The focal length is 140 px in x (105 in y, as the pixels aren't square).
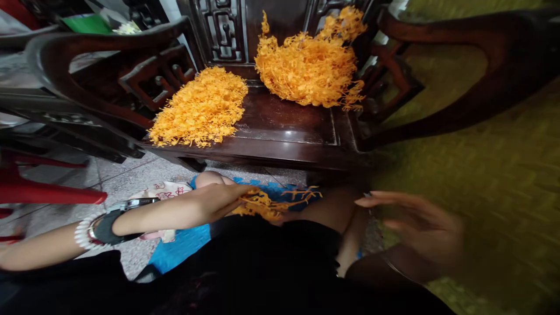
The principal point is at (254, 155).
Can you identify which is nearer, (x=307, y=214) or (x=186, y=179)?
(x=307, y=214)

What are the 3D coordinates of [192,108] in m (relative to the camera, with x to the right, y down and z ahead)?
(-0.159, -0.162, 0.357)

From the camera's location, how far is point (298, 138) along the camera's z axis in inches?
15.10

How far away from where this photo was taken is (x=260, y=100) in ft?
1.647

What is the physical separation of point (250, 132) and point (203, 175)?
12.44 inches

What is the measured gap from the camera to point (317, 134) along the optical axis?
1.269 ft

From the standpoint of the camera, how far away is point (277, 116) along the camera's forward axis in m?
0.441

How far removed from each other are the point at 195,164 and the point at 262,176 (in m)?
0.320

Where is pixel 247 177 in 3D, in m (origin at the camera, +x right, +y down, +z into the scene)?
(-0.033, 0.139, 0.663)

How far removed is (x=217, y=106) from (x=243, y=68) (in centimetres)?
34.0

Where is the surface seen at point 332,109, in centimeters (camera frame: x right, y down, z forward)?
(25.2, -19.4, 44.5)

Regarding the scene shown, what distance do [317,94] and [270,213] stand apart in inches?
17.11

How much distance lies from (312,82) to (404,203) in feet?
1.395

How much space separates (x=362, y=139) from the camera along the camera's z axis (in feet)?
1.096

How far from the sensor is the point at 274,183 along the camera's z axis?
635 millimetres

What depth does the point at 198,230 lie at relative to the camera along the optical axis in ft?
1.743

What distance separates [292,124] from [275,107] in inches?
4.59

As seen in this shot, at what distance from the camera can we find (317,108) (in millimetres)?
455

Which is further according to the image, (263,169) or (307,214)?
(263,169)

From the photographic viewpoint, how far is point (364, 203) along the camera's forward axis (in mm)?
178
